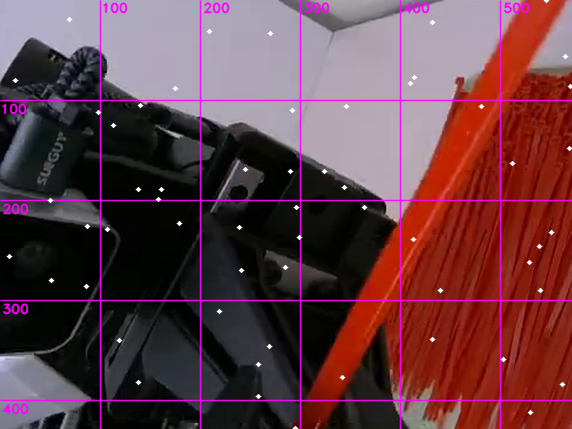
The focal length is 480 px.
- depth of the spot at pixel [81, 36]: 747 mm
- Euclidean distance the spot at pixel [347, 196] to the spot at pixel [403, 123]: 502 mm
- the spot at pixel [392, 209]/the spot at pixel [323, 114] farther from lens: The spot at pixel [323, 114]
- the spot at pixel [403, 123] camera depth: 629 mm
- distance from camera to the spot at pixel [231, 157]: 149 mm
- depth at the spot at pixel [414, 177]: 577 mm
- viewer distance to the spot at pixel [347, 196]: 159 mm
